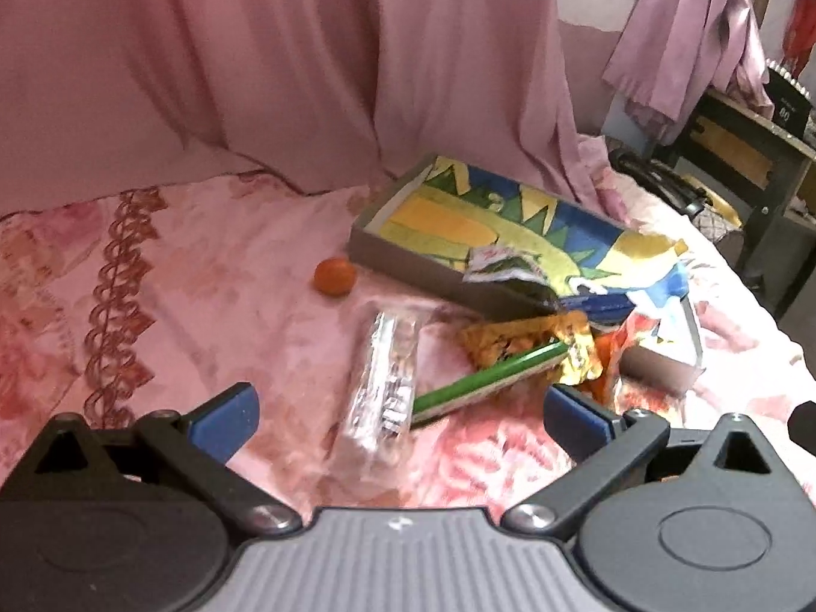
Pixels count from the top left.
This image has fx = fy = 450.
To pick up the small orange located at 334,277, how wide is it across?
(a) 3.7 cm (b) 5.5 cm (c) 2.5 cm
(a)
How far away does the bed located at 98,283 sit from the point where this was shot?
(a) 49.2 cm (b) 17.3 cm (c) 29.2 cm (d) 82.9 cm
(c)
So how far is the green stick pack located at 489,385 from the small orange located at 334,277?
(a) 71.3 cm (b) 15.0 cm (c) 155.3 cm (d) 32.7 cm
(b)
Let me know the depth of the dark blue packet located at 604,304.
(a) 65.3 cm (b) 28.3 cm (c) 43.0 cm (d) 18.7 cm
(c)
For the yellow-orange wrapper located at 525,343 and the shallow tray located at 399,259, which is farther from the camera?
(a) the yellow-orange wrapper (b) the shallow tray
(b)
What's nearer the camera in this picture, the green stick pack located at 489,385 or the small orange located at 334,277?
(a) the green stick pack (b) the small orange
(a)
